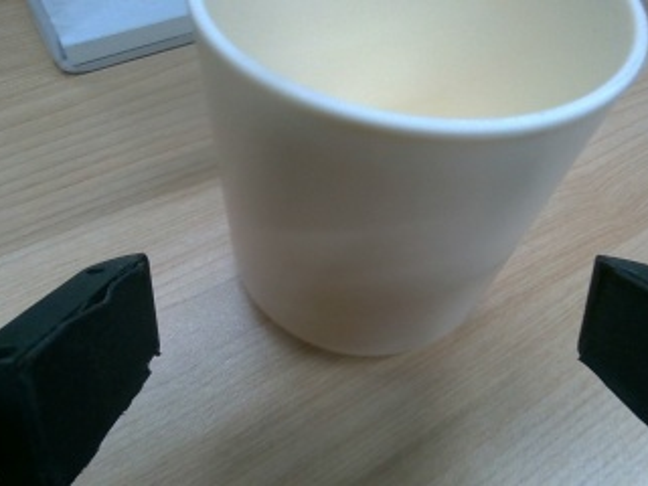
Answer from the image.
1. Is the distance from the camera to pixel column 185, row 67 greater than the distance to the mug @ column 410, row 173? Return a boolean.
True
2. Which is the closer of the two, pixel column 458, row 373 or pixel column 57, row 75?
pixel column 458, row 373
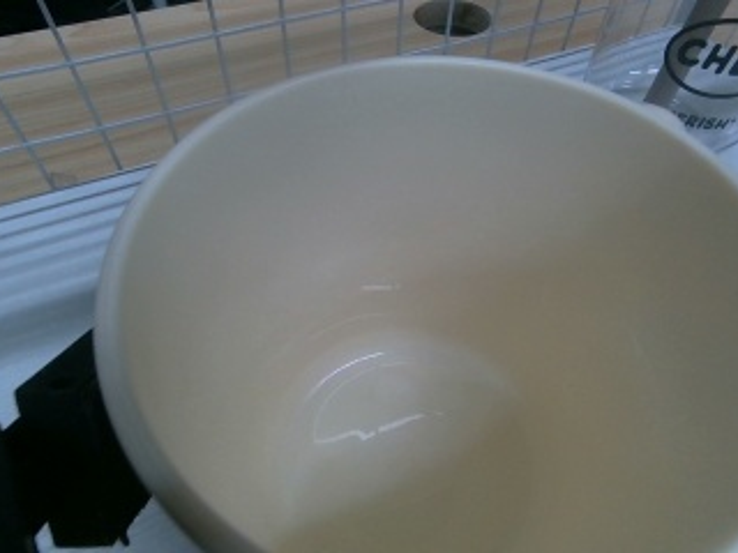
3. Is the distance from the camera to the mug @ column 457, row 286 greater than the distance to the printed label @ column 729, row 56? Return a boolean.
False
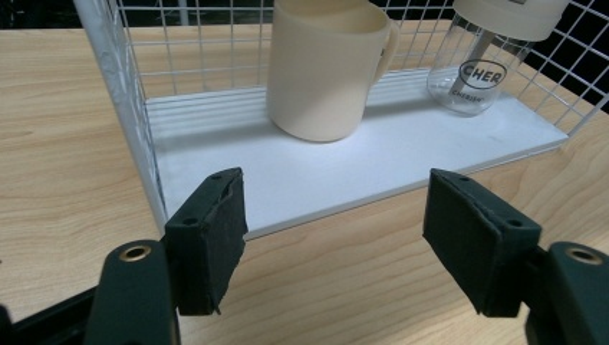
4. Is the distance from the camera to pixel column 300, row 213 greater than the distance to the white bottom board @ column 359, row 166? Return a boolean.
False
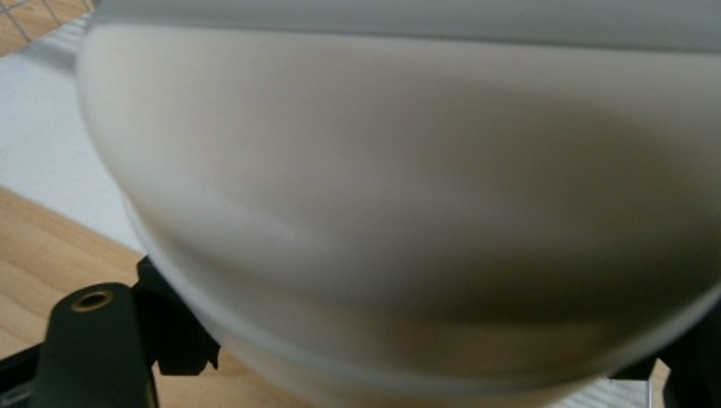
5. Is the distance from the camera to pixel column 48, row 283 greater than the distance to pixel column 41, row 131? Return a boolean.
False
